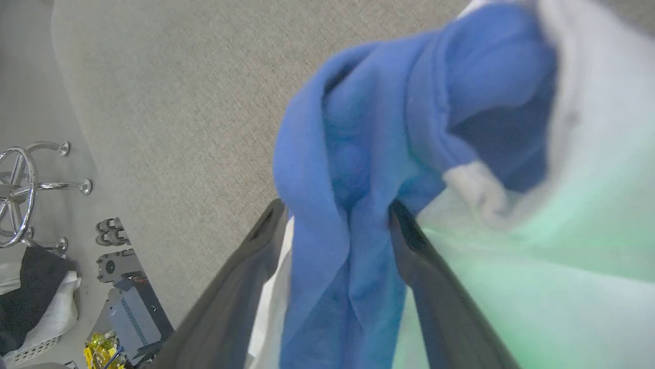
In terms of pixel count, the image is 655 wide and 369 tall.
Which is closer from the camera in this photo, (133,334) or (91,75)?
(91,75)

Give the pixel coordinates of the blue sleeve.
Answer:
[358, 128]

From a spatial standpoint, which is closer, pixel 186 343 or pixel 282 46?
pixel 186 343

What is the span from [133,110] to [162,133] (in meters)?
0.044

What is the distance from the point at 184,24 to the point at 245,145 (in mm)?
110

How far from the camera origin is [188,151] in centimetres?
17.7

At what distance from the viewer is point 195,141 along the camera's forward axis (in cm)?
17.5

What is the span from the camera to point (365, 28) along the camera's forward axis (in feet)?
0.453

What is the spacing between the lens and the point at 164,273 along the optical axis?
181mm

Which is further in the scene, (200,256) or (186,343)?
(200,256)

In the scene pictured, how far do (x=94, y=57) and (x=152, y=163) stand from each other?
0.142m

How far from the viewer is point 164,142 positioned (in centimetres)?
18.6

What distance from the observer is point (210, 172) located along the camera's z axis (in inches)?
6.60

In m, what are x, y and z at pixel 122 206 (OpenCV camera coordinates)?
(-0.169, 0.020, 0.202)

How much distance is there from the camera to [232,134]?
0.163 metres

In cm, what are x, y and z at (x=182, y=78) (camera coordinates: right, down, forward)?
(-10.6, -7.7, 18.1)

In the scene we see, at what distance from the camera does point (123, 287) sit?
1.500ft

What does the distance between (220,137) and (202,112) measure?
25 mm
